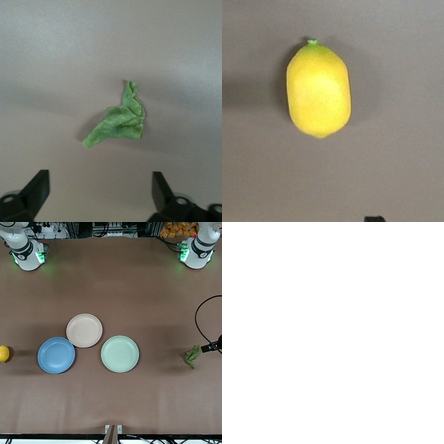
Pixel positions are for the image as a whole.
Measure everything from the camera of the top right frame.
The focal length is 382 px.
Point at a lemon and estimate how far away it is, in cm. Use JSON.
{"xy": [318, 89], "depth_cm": 32.8}
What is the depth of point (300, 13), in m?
0.36
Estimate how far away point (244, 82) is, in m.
0.39
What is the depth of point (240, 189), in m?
0.42
